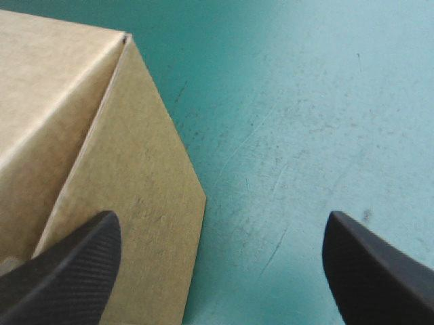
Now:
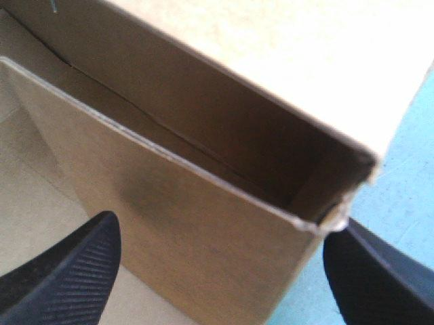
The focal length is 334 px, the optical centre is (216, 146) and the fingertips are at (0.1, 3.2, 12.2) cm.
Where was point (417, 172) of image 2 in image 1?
[280, 121]
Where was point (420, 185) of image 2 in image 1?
[284, 133]
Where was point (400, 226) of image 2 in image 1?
[273, 174]
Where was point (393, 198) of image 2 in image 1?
[263, 151]
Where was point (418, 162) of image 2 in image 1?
[279, 112]
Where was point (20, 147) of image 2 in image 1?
out of view
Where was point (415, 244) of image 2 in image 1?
[287, 185]
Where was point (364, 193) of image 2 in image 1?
[239, 156]
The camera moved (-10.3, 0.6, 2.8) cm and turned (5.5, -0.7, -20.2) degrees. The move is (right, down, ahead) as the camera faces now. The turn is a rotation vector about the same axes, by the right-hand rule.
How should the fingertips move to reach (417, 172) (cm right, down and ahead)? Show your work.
Match in image 1: (280, 121)
Lens distortion: small
With the camera's turn undone = (280, 121) rotated by (-5.5, 0.7, 20.2) degrees = (283, 177)
Disparity in x = 283 - 417 = -134 px
Pixels from centre = 283 - 216 = 67 px
Depth = (focal length * move right - pixels from centre * move ahead) / disparity = (334 * (-10.3) - 67 * 2.8) / (-134) = (-3440.2 - 187.6) / (-134) = -3627.8 / (-134) = 27.1 cm
Right of the camera ≈ 16.1 cm
Down from the camera ≈ 2.1 cm
From the fingertips = (right, down, depth) - fingertips = (16.1, 2.1, 27.1) - (0.1, 3.2, 12.2) = (16.0, -1.1, 14.9) cm
Between the fingers? no
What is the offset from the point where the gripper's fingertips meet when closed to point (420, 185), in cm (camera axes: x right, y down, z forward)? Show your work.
Match in image 1: (284, 133)
Lens distortion: small
With the camera's turn undone = (284, 133) rotated by (-5.5, 0.7, 20.2) degrees = (283, 190)
Disparity in x = 283 - 420 = -137 px
Pixels from centre = 283 - 216 = 67 px
Depth = (focal length * move right - pixels from centre * move ahead) / disparity = (334 * (-10.3) - 67 * 2.8) / (-137) = (-3440.2 - 187.6) / (-137) = -3627.8 / (-137) = 26.5 cm
Right of the camera ≈ 16.0 cm
Down from the camera ≈ 3.1 cm
From the fingertips = (right, down, depth) - fingertips = (16.0, 3.1, 26.5) - (0.1, 3.2, 12.2) = (15.9, -0.1, 14.3) cm
Between the fingers? no
